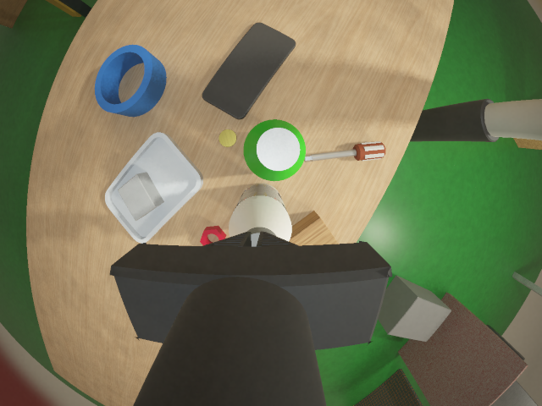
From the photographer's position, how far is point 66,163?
0.285m

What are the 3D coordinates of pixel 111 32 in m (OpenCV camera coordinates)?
(-0.275, -0.294, 0.239)

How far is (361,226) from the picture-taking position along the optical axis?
32.8 centimetres

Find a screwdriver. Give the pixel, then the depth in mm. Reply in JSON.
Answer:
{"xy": [357, 151], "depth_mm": 282}

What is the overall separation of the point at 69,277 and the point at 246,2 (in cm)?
62.5

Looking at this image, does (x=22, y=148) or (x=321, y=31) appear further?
(x=22, y=148)

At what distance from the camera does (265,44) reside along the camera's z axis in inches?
10.13

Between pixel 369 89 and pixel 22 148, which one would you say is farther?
pixel 22 148

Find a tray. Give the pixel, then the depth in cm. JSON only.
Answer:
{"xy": [165, 178], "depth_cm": 29.8}

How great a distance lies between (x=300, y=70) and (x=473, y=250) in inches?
80.16

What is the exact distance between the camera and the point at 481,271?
1.377 meters

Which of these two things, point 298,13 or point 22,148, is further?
point 22,148

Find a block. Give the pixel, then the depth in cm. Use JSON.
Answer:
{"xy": [141, 195], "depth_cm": 27.0}

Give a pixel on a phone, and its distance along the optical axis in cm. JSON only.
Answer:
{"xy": [248, 70], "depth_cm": 26.6}

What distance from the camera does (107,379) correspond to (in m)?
0.419

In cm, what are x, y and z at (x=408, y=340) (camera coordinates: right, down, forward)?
(121.6, 121.6, 147.2)

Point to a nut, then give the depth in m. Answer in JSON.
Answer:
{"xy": [212, 230], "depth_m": 0.303}

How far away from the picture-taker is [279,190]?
1.022 feet

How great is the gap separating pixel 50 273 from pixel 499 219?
2727mm

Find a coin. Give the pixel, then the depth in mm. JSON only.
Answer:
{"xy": [227, 138], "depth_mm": 291}

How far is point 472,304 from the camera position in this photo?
1.464m

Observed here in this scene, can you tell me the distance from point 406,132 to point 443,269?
5.358 ft

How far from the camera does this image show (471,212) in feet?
4.050
